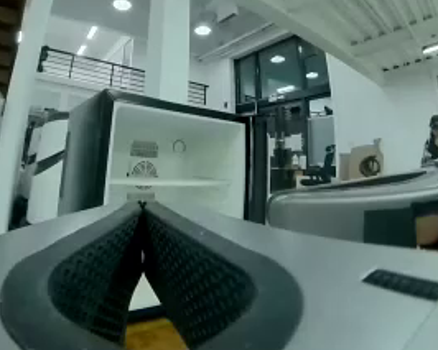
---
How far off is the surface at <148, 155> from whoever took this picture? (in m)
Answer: 0.81
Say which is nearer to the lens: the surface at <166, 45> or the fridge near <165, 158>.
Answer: fridge near <165, 158>
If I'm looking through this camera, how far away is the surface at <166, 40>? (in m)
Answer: 1.62
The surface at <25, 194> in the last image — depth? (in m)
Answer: 1.82
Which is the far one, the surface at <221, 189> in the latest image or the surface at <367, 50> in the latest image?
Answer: surface at <367, 50> in the latest image
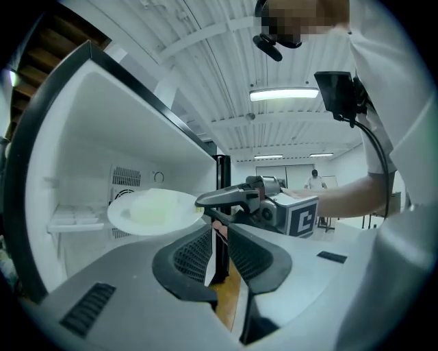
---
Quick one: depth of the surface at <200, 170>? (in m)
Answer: 0.41
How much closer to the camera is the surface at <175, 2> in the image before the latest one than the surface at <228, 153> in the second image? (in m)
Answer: 3.25
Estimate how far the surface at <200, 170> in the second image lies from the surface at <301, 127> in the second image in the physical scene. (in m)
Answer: 4.07
